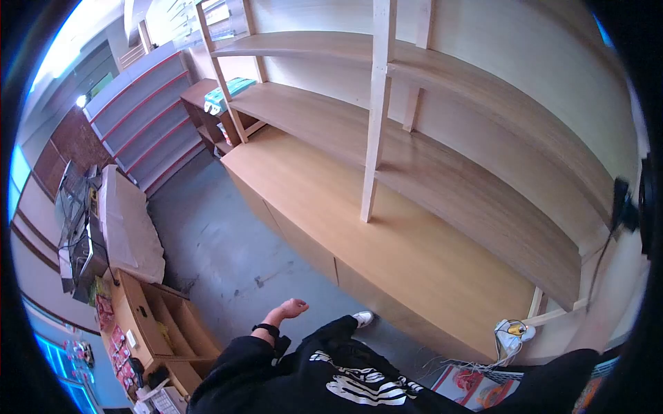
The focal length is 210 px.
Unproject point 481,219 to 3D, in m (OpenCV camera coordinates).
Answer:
(0.453, 0.038, 0.528)

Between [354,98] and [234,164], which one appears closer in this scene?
[354,98]

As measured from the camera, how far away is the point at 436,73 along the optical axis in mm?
336

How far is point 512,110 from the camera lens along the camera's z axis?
0.259 metres

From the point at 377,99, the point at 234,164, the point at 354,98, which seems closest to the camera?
the point at 377,99

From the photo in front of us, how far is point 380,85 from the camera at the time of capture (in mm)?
410

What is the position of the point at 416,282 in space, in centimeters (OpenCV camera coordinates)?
(33.8, 30.3, 76.5)

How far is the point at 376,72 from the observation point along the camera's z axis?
38.9 cm

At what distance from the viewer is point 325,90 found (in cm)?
92.9

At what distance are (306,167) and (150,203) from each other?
8.889 feet

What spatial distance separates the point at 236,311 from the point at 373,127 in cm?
167.1

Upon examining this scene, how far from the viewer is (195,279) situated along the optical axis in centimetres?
158.2

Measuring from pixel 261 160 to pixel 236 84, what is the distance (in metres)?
0.628

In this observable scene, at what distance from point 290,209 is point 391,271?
0.544m

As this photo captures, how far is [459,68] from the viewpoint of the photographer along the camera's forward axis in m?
0.362

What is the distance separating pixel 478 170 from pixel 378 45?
0.574 meters

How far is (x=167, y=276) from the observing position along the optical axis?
4.634 feet

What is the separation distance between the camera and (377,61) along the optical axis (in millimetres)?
365

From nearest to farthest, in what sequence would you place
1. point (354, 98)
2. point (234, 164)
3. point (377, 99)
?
point (377, 99) → point (354, 98) → point (234, 164)

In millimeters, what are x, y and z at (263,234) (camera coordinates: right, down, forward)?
(-667, 273, 1961)

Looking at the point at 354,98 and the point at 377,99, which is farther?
the point at 354,98

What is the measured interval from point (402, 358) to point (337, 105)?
178.9cm
